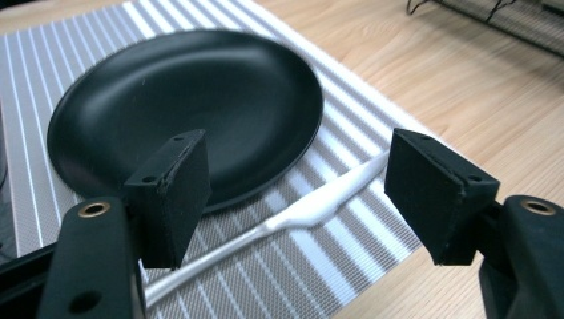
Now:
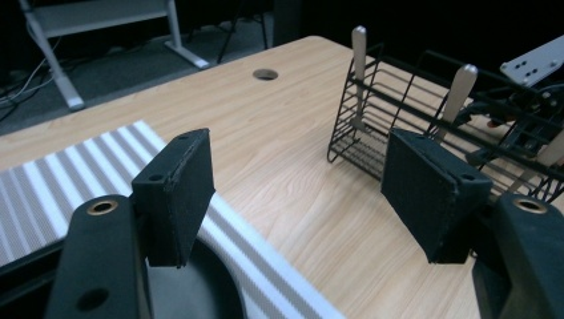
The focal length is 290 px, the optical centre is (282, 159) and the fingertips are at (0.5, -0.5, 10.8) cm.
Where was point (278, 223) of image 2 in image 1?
[352, 53]
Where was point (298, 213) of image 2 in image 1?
[373, 47]
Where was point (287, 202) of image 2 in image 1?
[362, 40]
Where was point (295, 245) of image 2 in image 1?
[369, 69]
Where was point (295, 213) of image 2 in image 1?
[370, 47]
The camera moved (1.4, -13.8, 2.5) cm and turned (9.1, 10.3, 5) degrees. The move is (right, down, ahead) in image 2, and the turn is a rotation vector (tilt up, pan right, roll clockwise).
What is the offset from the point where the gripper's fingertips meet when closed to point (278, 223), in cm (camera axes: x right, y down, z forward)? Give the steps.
Same point in image 1: (352, 53)
Lens distortion: small
With the camera's turn undone = (352, 53) rotated by (-9.1, -10.3, -5) degrees = (290, 102)
Shift in y = 102 - 223 = -121 px
Pixels from centre = 102 - 159 = -57 px
Depth = (focal length · move down - pixels from centre · move ahead) / shift = (290 · (-13.8) - (-57) · 2.5) / (-121) = (-4002 - (-142.5)) / (-121) = -3859.5 / (-121) = 31.9 cm
Right of the camera = (x - centre x) · depth / focal length = (278 - 282) · 31.9 / 290 = -0.4 cm
Down from the camera = (y - centre y) · depth / focal length = (223 - 159) · 31.9 / 290 = 7.0 cm
Offset = (right, down, depth) - fingertips = (-0.4, 7.0, 31.9) - (0.5, -0.5, 10.8) = (-0.9, 7.5, 21.1) cm
If I closed now, would that point be between the fingertips? no
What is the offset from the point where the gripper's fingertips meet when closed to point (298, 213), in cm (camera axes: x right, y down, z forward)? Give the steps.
Same point in image 1: (373, 47)
Lens distortion: small
With the camera's turn undone = (373, 47) rotated by (-9.1, -10.3, -5) degrees = (308, 96)
Shift in y = 96 - 213 = -117 px
Pixels from centre = 96 - 159 = -63 px
Depth = (focal length · move down - pixels from centre · move ahead) / shift = (290 · (-13.8) - (-63) · 2.5) / (-117) = (-4002 - (-157.5)) / (-117) = -3844.5 / (-117) = 32.9 cm
Right of the camera = (x - centre x) · depth / focal length = (298 - 282) · 32.9 / 290 = 1.8 cm
Down from the camera = (y - centre y) · depth / focal length = (213 - 159) · 32.9 / 290 = 6.1 cm
Offset = (right, down, depth) - fingertips = (1.8, 6.1, 32.9) - (0.5, -0.5, 10.8) = (1.3, 6.6, 22.1) cm
If I closed now, would that point be between the fingertips? no
